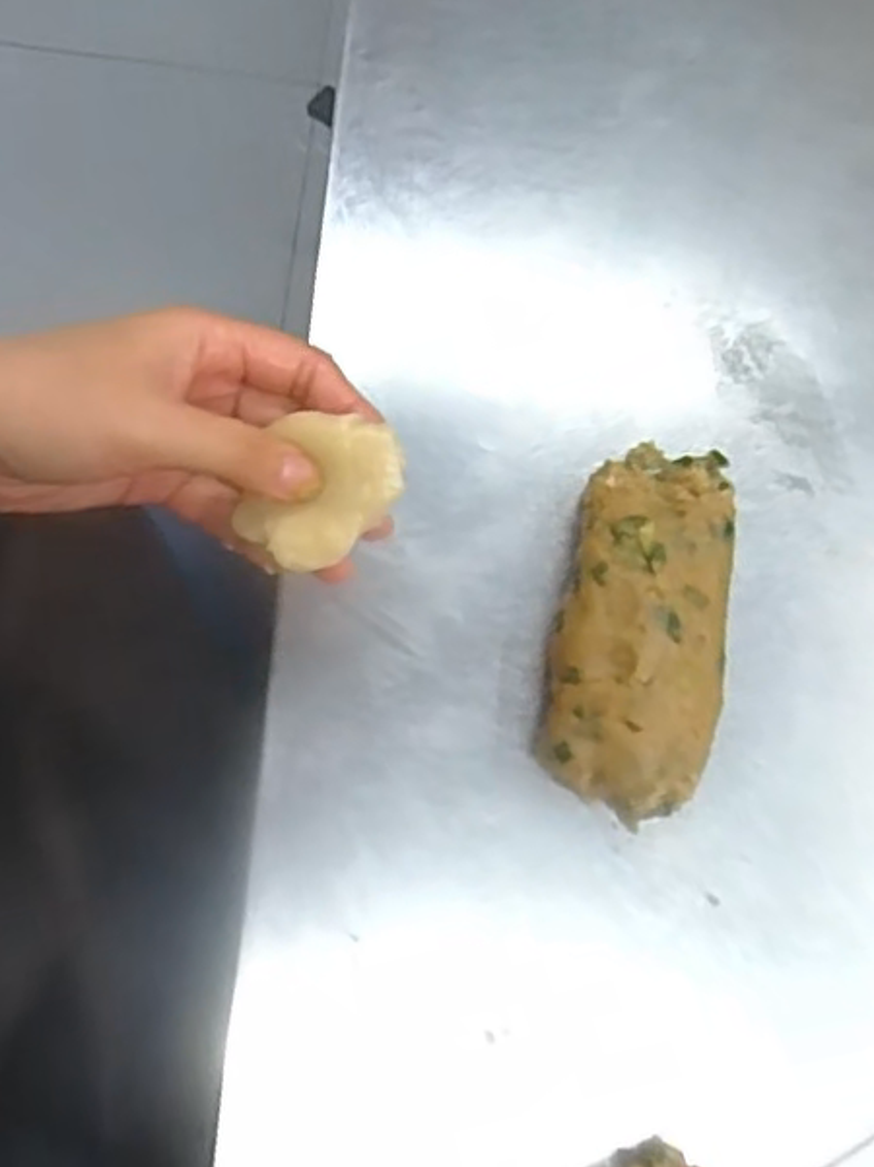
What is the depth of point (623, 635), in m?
0.36
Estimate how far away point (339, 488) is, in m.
0.33
